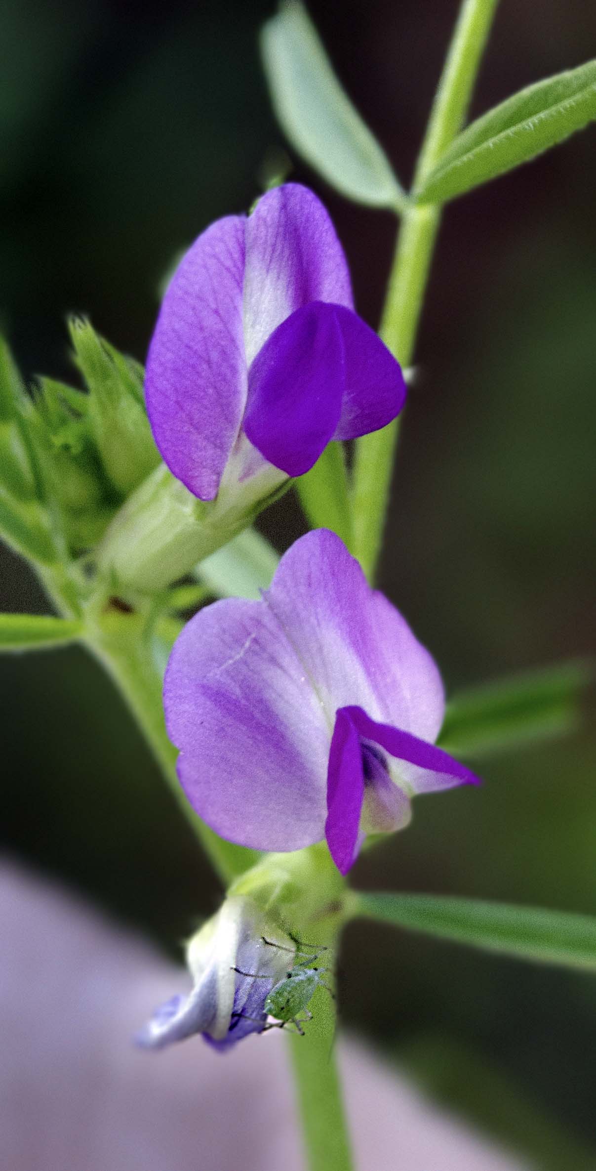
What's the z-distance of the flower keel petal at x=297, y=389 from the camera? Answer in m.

About 0.079 m.

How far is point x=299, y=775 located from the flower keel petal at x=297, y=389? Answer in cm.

Estimated: 1.8 cm.

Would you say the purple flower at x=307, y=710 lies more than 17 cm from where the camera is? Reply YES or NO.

NO

